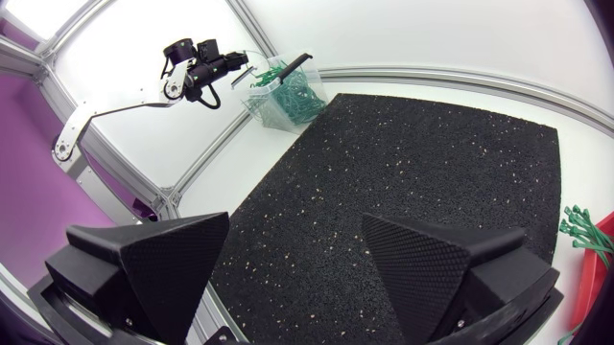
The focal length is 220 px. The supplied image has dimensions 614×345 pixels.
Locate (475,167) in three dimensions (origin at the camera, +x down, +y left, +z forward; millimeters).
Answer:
(9, -288, 268)

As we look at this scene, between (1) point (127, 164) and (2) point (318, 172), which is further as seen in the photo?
(1) point (127, 164)

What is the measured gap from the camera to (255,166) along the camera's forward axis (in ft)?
1.963

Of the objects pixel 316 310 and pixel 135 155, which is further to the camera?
pixel 135 155

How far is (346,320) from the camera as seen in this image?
22.9 centimetres

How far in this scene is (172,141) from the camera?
2.304ft

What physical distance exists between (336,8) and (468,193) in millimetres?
564

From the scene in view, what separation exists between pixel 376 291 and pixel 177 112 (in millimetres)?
786

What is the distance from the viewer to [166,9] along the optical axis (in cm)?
53.6

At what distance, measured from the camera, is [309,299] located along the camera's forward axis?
0.275 metres

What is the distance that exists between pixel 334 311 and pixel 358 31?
657 millimetres

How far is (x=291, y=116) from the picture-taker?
1.799ft

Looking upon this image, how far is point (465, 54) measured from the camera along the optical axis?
1.164 ft

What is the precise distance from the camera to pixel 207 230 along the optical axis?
0.263ft

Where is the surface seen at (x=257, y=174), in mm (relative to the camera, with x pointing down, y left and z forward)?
(35, 106, 567)

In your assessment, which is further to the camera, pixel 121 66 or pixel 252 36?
pixel 252 36

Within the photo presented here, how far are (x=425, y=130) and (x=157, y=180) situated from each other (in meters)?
0.845

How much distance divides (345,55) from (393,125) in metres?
0.344

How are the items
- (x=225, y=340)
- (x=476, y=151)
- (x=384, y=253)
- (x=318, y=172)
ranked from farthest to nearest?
(x=318, y=172)
(x=476, y=151)
(x=225, y=340)
(x=384, y=253)

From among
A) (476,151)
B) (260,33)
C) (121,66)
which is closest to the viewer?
(476,151)

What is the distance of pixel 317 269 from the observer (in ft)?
1.001

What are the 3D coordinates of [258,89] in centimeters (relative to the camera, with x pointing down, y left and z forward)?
(-16.7, 9.1, 48.0)

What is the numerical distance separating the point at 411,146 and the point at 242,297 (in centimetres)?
41.3
